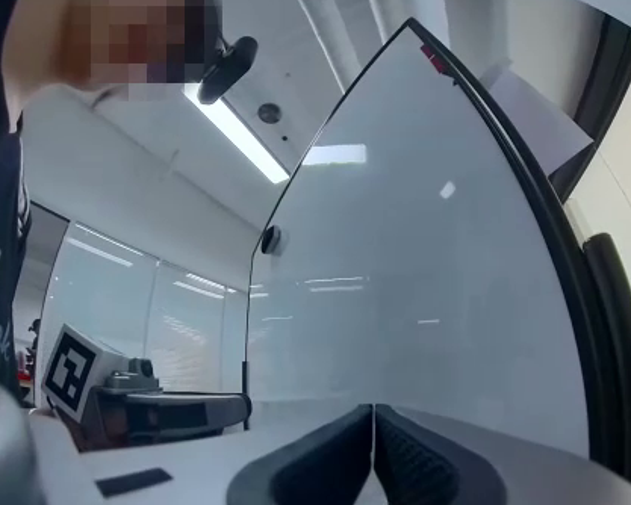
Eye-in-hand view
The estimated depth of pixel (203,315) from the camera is 113.8 inches.
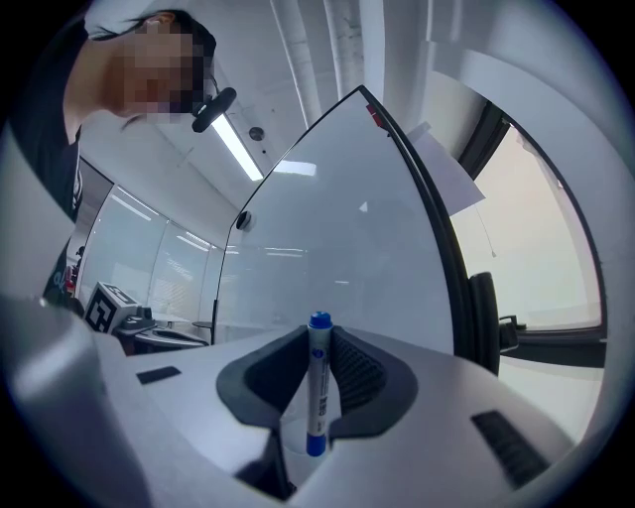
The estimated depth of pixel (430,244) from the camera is 5.3 inches.
